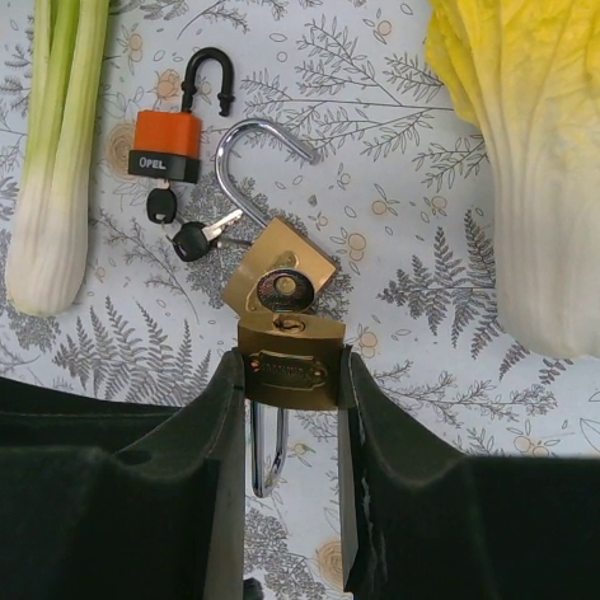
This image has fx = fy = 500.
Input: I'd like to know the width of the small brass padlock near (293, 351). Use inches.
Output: 1.0 in.
